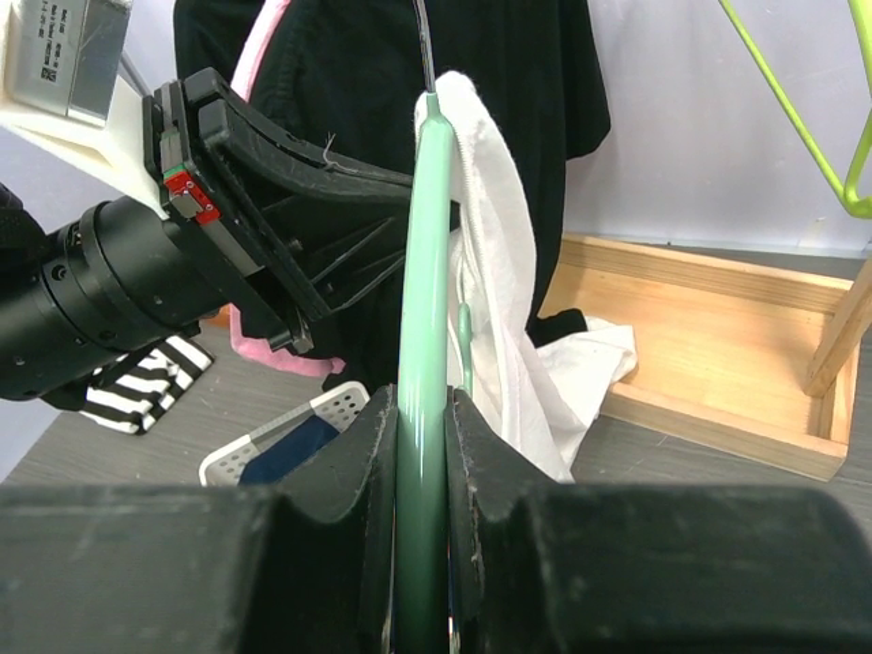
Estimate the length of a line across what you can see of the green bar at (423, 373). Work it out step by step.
Real size: about 1.1 cm
Edges: (399, 373), (445, 374)
Size in the image = sqrt((445 - 399)^2 + (374 - 373)^2) = 46 px
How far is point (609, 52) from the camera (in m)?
0.631
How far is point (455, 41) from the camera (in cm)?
45.1
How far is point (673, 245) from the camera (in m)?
0.796
